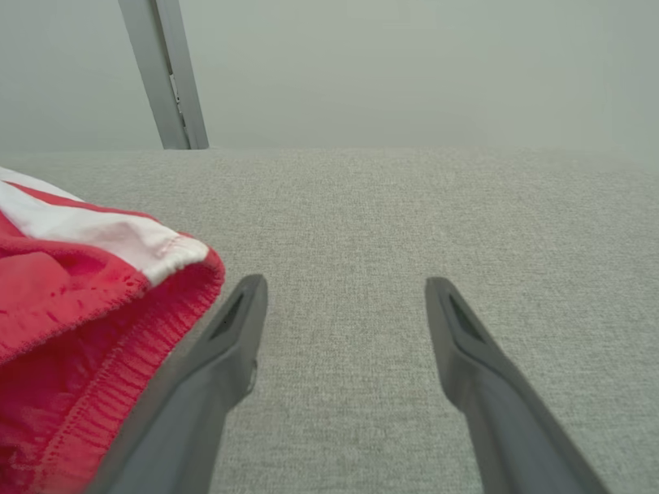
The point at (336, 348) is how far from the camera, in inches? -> 6.9 in.
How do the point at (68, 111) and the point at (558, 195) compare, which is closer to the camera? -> the point at (558, 195)
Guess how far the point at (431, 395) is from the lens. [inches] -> It's about 6.2 in away.
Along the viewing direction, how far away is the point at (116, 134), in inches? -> 25.2 in from the camera.
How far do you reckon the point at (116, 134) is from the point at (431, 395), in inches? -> That's roughly 26.0 in.
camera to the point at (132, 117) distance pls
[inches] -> It's 24.6 in away.
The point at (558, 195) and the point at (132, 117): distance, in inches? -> Best guess: 23.8 in.
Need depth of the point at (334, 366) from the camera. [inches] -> Somewhere near 6.6 in.
